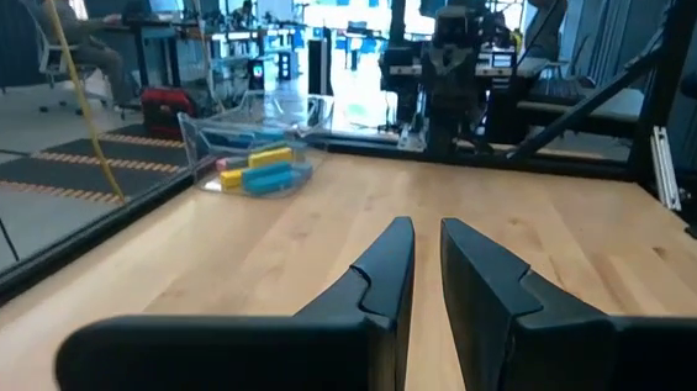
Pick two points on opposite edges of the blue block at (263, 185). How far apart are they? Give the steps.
True size: about 7.0 cm
Opposite edges: (246, 189), (294, 179)
Apparent size = sqrt((294 - 246)^2 + (189 - 179)^2) = 49 px
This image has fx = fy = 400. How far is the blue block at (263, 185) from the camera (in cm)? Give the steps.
Depth = focal length * true size / apparent size = 400 * 7.0 / 49 = 57.1 cm
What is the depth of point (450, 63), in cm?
52.9
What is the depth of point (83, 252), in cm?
40.0
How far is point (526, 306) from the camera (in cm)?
6.1
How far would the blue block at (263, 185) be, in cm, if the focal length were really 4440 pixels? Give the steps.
Depth = focal length * true size / apparent size = 4440 * 7.0 / 49 = 634.3 cm
